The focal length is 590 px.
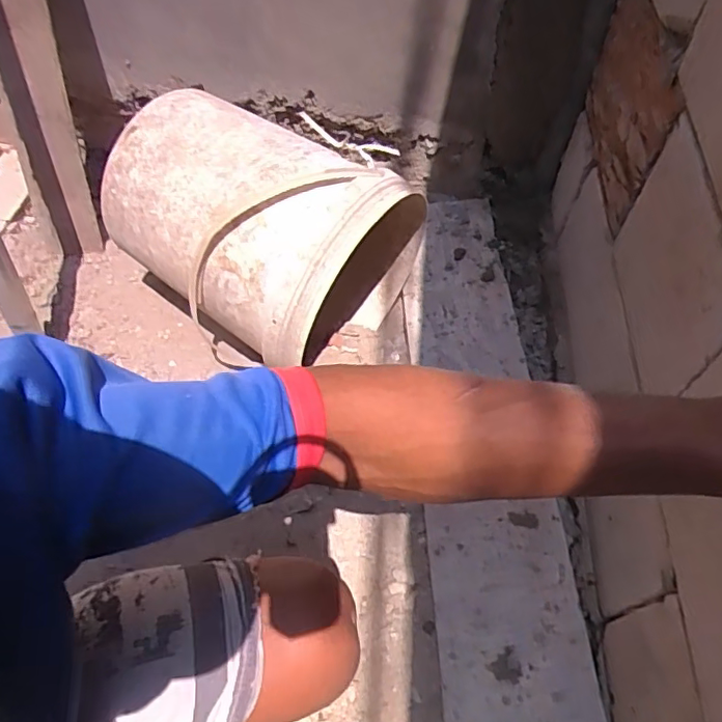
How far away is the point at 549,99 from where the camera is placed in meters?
0.91

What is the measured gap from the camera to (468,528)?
77.6 centimetres

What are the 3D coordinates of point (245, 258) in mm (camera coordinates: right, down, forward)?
(-139, -123, 705)

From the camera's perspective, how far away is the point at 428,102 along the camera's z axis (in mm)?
1030

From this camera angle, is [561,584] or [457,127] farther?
[457,127]

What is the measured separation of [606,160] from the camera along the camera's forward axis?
79.0 centimetres

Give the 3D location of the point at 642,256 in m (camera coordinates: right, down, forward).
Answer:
(0.328, -0.122, 0.684)

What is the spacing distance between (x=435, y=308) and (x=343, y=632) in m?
0.62

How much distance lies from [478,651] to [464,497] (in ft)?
1.48

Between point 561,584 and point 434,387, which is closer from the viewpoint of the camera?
point 434,387

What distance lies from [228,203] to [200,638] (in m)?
0.49

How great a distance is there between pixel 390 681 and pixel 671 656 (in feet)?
0.99

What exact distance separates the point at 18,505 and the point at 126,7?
3.613ft

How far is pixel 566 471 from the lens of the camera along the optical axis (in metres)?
0.29

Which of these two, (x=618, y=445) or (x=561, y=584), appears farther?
(x=561, y=584)

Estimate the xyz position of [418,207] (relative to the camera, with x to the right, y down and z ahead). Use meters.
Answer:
(0.079, -0.210, 0.806)

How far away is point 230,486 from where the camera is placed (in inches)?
11.90

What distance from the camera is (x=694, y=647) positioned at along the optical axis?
503mm

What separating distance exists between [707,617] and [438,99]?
0.87 metres

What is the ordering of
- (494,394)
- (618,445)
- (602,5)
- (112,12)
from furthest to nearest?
1. (112,12)
2. (602,5)
3. (494,394)
4. (618,445)

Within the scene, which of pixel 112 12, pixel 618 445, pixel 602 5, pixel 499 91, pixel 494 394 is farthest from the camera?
pixel 112 12

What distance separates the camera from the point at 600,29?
0.81 m

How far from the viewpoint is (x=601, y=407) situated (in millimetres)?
285
